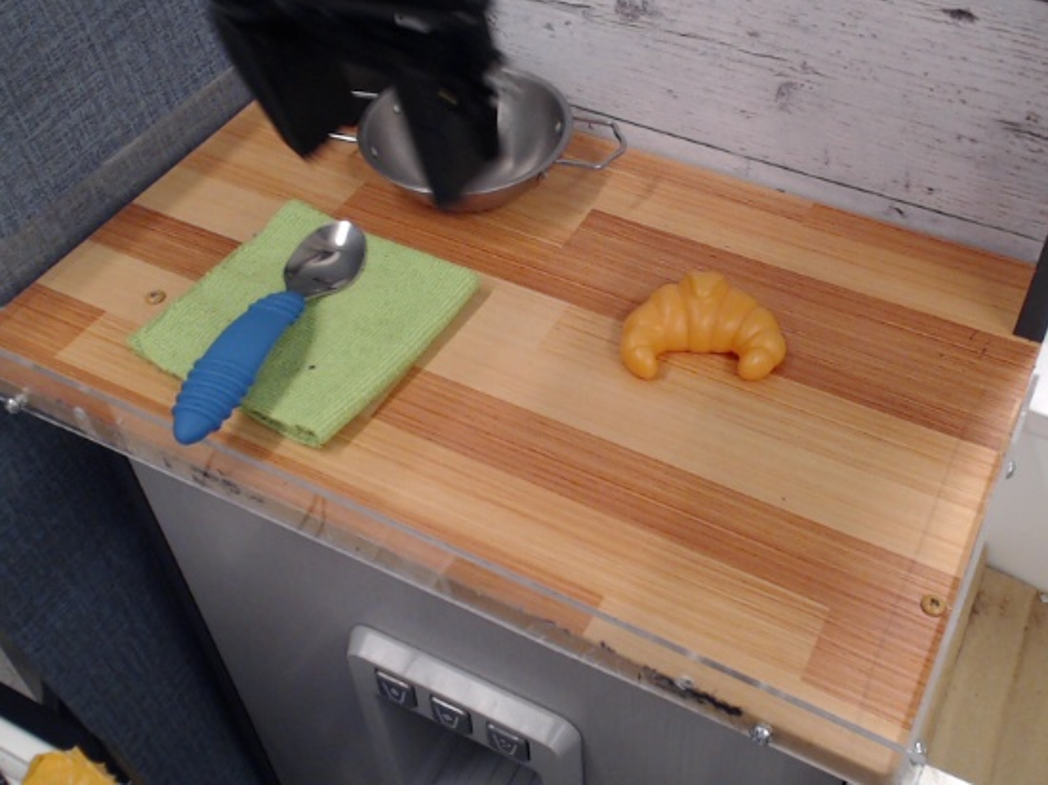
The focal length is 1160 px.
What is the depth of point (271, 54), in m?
0.328
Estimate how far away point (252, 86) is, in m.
0.336
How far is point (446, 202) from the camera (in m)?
0.325
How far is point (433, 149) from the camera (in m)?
0.305
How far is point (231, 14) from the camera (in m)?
0.317
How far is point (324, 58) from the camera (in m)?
0.346
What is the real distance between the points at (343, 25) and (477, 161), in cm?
5.1
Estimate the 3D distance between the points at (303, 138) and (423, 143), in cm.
6.2
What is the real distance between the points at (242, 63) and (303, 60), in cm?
1.8
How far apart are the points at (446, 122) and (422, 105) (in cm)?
0.8
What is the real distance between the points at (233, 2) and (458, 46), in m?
0.074
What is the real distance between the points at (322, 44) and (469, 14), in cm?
6.2
